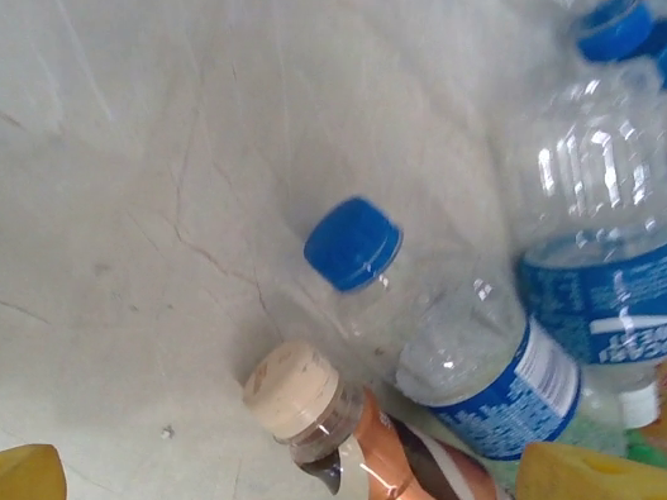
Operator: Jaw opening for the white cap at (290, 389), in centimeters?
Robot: roughly 2.9 cm
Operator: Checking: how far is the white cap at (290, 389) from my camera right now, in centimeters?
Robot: roughly 15.9 cm
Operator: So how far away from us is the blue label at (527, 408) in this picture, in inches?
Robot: roughly 6.9 in
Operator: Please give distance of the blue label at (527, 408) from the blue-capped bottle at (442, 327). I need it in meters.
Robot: roughly 0.045 m
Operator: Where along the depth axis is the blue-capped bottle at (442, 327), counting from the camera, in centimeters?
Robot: roughly 16.7 cm
